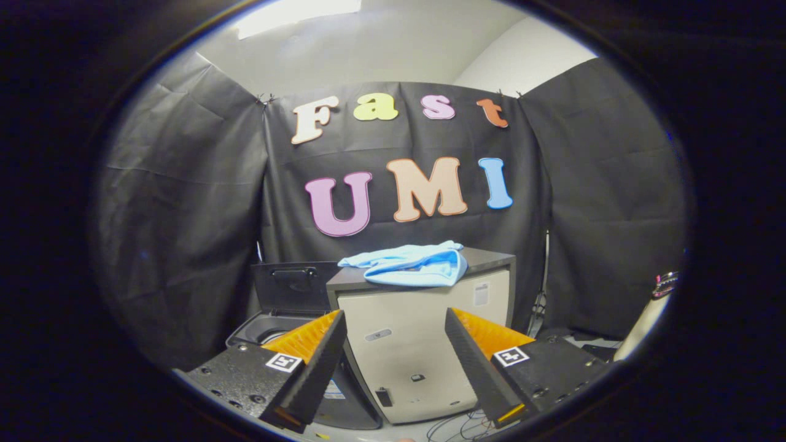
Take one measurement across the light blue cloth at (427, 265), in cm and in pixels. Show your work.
Real size ≈ 18.1 cm
Edge pixels: (365, 272), (466, 261)
Size in pixels = √((466 − 365)² + (272 − 261)²) = 102 px
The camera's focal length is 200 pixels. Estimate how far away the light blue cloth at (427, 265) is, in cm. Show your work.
Distance = focal length × real size ÷ size in pixels = 200 × 18.1 ÷ 102 = 35.5 cm
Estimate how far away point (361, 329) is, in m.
0.331
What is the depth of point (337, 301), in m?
0.325
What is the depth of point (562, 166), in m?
0.778
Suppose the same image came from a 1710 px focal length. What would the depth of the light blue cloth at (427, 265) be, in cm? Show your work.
Distance = focal length × real size ÷ size in pixels = 1710 × 18.1 ÷ 102 = 303.4 cm
